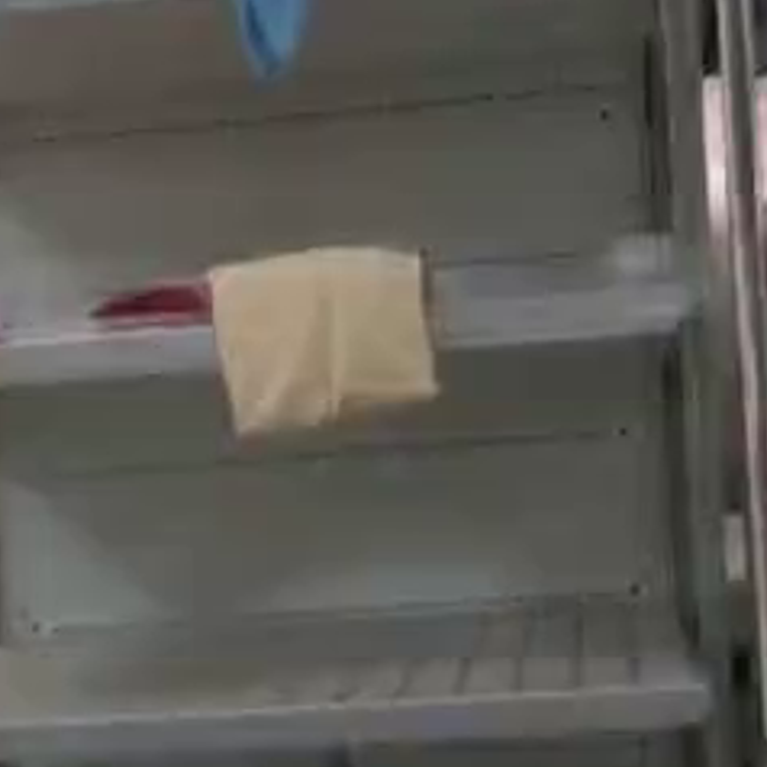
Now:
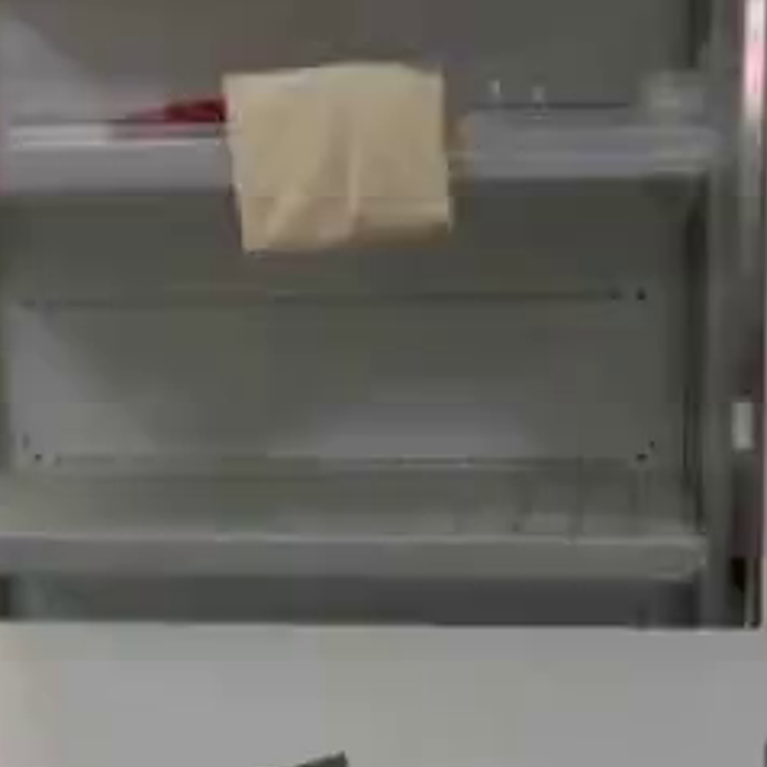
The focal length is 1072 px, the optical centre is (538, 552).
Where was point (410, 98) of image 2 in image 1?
[391, 282]
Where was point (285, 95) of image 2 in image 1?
[270, 287]
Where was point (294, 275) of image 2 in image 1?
[283, 435]
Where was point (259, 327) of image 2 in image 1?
[250, 487]
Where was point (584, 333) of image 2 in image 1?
[570, 473]
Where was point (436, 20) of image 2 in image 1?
[407, 187]
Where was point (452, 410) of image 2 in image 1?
[445, 556]
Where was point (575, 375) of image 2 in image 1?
[563, 514]
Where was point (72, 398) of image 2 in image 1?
[68, 568]
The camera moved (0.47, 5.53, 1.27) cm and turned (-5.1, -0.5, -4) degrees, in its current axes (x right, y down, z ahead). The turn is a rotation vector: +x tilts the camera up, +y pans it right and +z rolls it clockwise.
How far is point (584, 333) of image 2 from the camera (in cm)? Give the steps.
Same point in image 1: (570, 473)
Lens distortion: small
Corrected for the turn = (570, 473) rotated by (5.1, 0.5, 4) degrees = (589, 379)
Parallax in y = 379 - 333 = 46 px
Pixels from centre = 379 - 552 = -173 px
Depth = (focal length * move down - pixels from centre * move ahead) / parallax = (1072 * 5.53 - (-173) * 1.27) / 46 = (5928.16 - (-219.71)) / 46 = 6147.87 / 46 = 133.6 cm
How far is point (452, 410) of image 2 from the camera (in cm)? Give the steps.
Same point in image 1: (445, 556)
Lens distortion: small
Corrected for the turn = (445, 556) rotated by (5.1, 0.5, 4) degrees = (457, 454)
Parallax in y = 454 - 410 = 44 px
Pixels from centre = 454 - 552 = -98 px
Depth = (focal length * move down - pixels from centre * move ahead) / parallax = (1072 * 5.53 - (-98) * 1.27) / 44 = (5928.16 - (-124.46)) / 44 = 6052.62 / 44 = 137.6 cm
